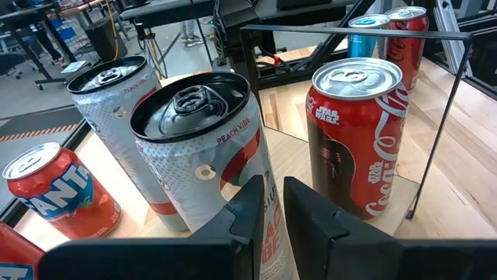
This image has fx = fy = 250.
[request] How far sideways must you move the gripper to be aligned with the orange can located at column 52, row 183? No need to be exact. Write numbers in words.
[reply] Left eight inches
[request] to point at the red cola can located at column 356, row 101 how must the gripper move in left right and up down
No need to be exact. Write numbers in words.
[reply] Right two inches and up one inch
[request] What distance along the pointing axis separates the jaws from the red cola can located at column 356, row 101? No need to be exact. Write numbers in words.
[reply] Two inches
